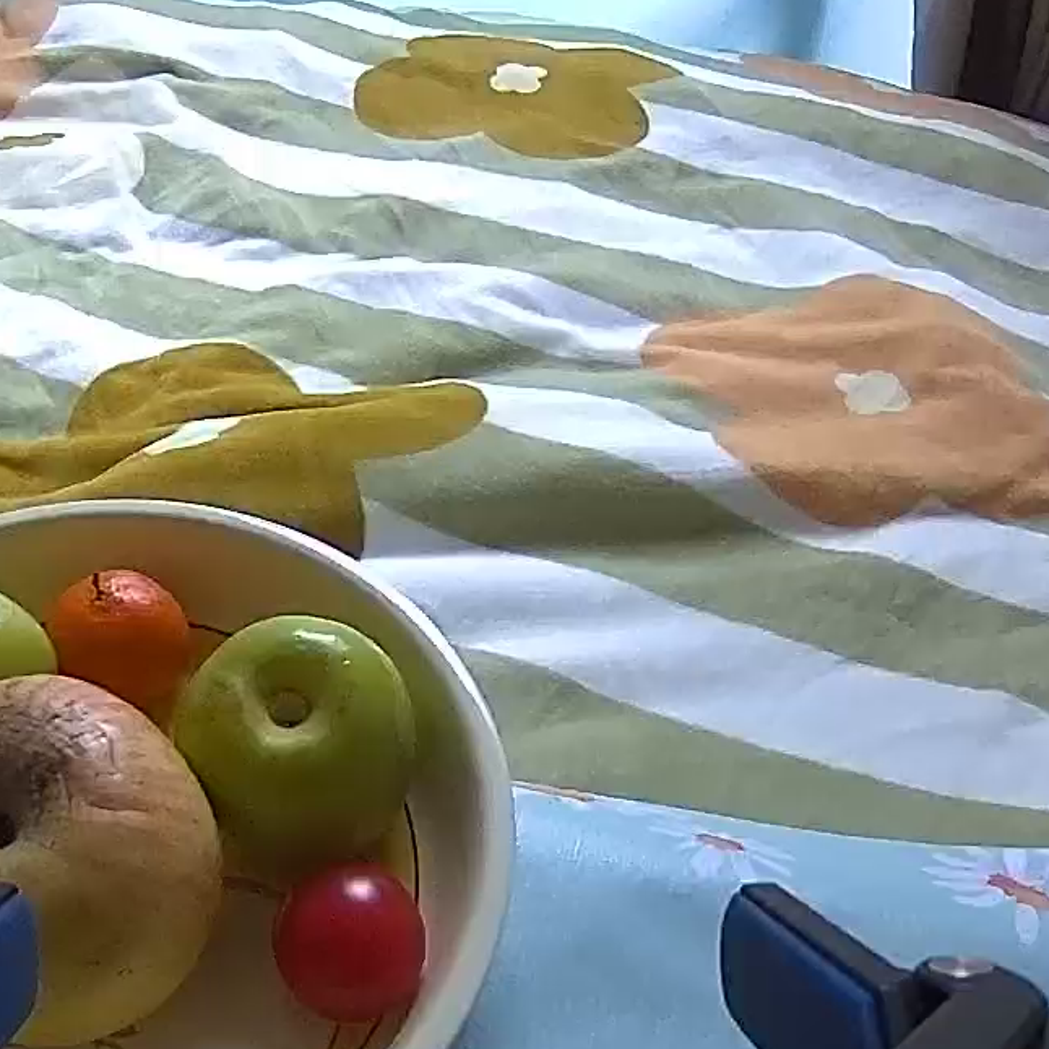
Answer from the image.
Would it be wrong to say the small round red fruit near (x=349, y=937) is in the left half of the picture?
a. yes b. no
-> b
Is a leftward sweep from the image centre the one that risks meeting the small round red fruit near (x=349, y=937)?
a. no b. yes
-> b
